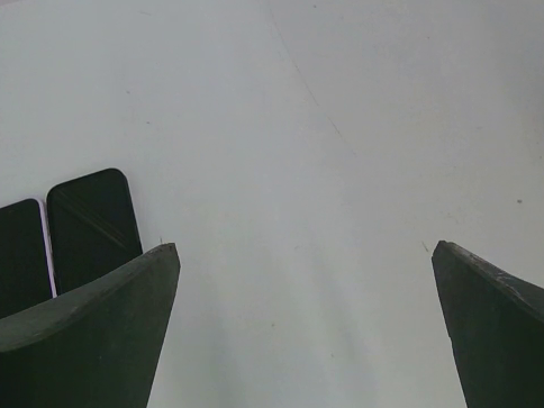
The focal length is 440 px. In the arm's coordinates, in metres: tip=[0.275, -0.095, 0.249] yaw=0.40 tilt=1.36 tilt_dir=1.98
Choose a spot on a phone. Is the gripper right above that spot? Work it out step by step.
Phone: at (91, 218)
Spot straight below the gripper: (320, 359)
Error right in the picture ≈ -0.213 m
Error up in the picture ≈ 0.126 m
Picture right, in the arm's axes = (cos(yaw), sin(yaw)) = (cos(0.40), sin(0.40)) = (0.921, 0.389)
Picture up, in the arm's axes = (-sin(yaw), cos(yaw)) = (-0.389, 0.921)
Move = error right × picture right + error up × picture up = -0.213 × (0.921, 0.389) + 0.126 × (-0.389, 0.921) = (-0.245, 0.033) m
New position = tip + move = (0.275, -0.095) + (-0.245, 0.033) = (0.030, -0.062) m
Distance to move = √((-0.245)² + 0.033²) = 0.247 m
Lined up (within 0.02 m)? 0.247 ≥ 0.02, so no
